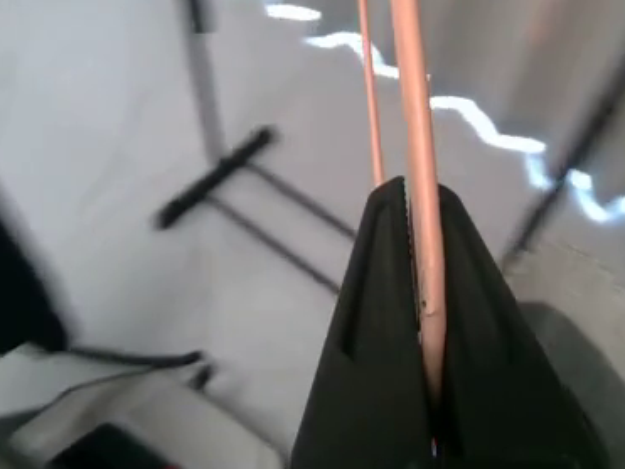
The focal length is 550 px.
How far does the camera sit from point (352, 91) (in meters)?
1.56

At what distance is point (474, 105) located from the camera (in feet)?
4.72

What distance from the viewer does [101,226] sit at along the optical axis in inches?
52.09

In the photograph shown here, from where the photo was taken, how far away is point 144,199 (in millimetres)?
1361

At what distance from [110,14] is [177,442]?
1.33 m

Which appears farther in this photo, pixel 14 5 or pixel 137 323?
pixel 14 5

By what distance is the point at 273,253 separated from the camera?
4.285 feet

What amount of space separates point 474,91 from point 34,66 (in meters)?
1.21

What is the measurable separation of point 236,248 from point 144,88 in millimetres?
570

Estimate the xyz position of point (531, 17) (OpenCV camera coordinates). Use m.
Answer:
(0.485, -0.480, 1.143)

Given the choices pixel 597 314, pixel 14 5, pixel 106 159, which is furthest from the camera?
pixel 14 5

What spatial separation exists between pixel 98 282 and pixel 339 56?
921 millimetres

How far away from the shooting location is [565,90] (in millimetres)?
1207

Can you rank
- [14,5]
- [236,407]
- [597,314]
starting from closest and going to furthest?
[597,314] < [236,407] < [14,5]

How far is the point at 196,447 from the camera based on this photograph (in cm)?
87.1

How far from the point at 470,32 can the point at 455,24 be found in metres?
0.05

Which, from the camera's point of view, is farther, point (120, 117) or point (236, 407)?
point (120, 117)

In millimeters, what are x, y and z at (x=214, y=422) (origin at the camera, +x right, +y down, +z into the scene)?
(-155, 301, 910)

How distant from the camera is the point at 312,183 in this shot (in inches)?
55.31

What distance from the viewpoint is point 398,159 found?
140.4 cm

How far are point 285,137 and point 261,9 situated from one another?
0.51 metres

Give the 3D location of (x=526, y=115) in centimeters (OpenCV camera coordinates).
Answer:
(55.0, -30.6, 134.5)

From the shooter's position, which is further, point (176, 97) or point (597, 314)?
point (176, 97)
